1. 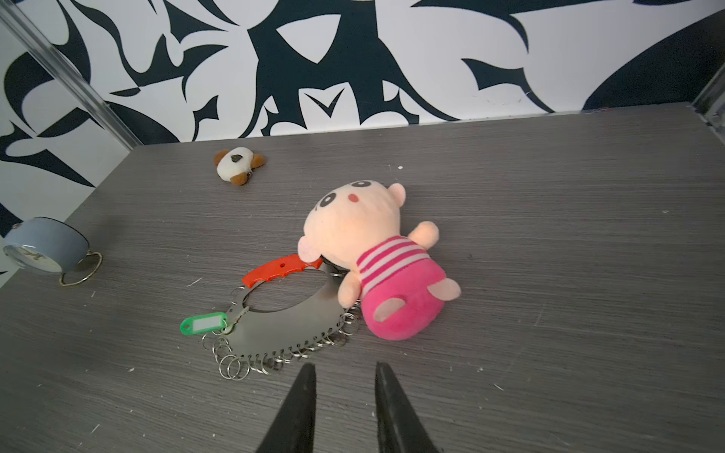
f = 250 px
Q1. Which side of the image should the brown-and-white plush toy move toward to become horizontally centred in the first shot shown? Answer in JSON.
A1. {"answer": "right"}

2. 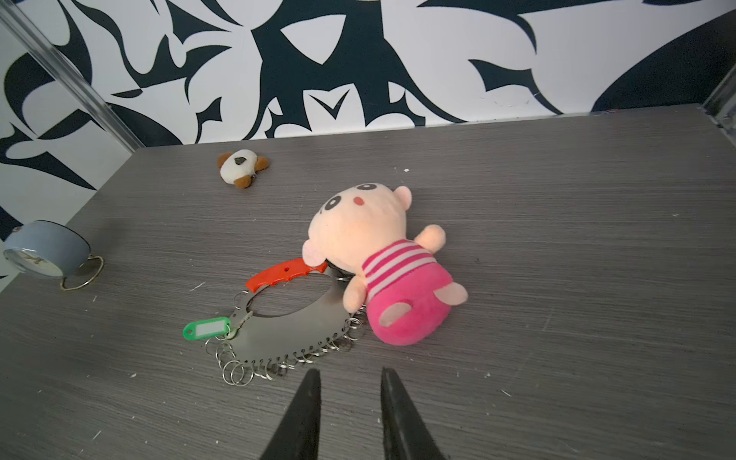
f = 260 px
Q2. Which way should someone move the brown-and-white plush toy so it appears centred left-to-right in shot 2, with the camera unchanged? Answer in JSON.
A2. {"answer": "right"}

